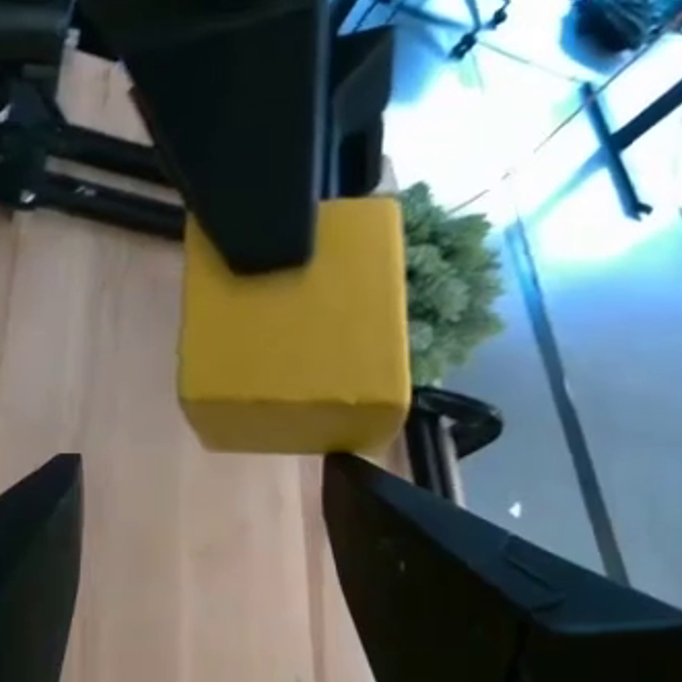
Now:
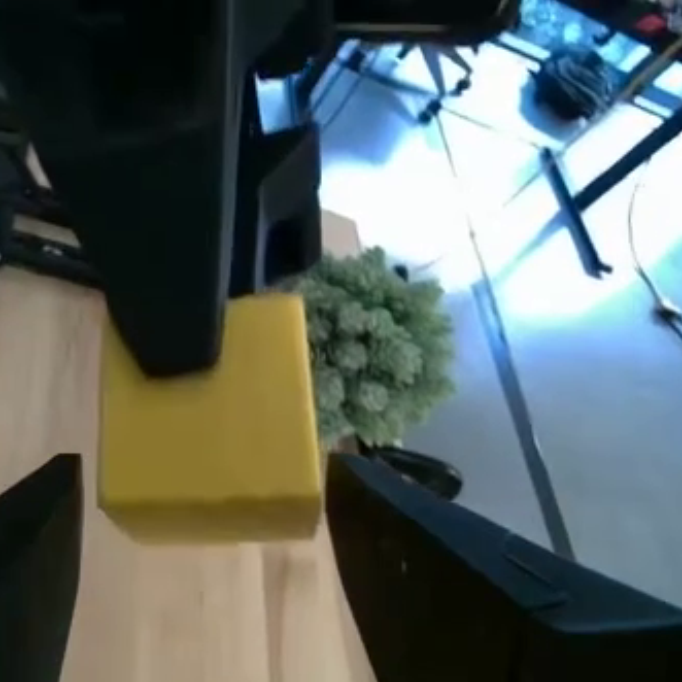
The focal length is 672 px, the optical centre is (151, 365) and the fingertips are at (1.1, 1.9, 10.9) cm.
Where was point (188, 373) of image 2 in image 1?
[279, 271]
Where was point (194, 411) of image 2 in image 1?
[283, 310]
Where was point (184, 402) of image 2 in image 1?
[273, 301]
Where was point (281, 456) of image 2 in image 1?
[370, 361]
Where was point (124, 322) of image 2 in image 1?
[211, 220]
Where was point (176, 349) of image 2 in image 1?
[267, 245]
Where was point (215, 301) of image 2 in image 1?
[310, 196]
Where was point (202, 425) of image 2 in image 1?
[291, 324]
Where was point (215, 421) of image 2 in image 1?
[304, 321]
